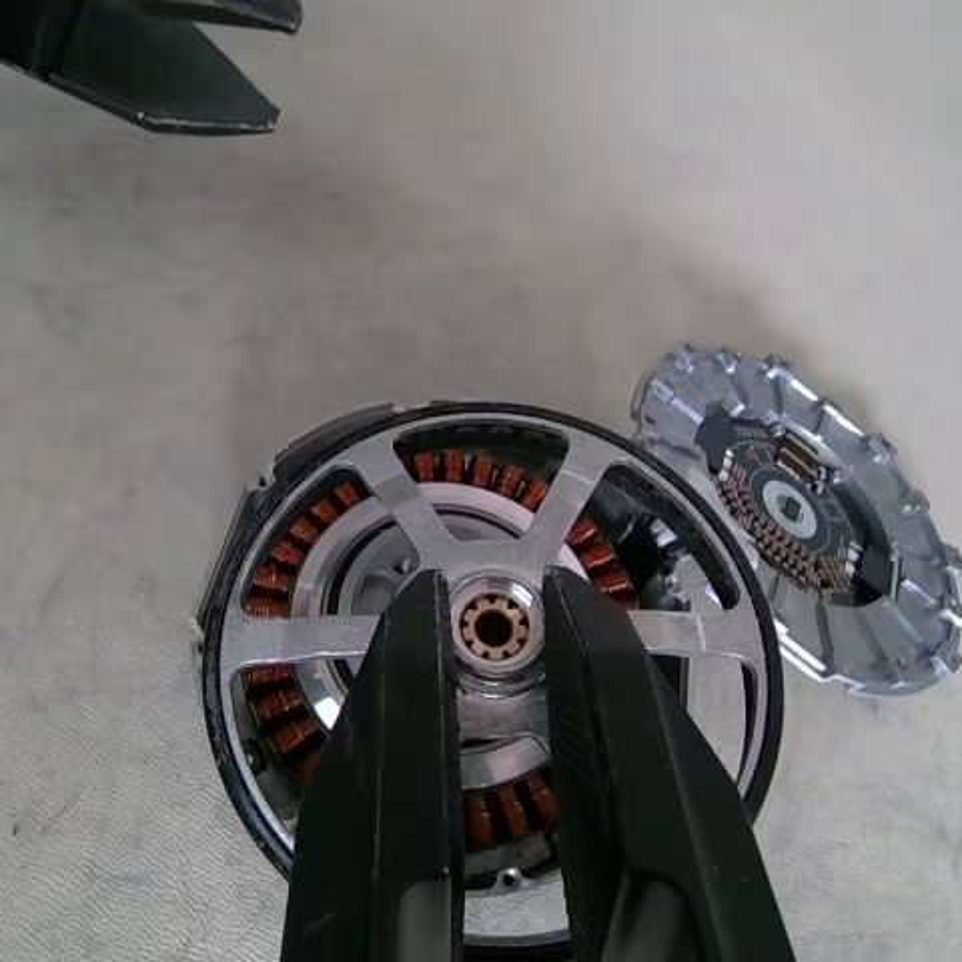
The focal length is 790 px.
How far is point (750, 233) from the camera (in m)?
0.24
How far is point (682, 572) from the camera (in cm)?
11.8
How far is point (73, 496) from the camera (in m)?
0.17
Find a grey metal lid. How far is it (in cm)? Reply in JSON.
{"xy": [854, 566], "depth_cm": 17.6}
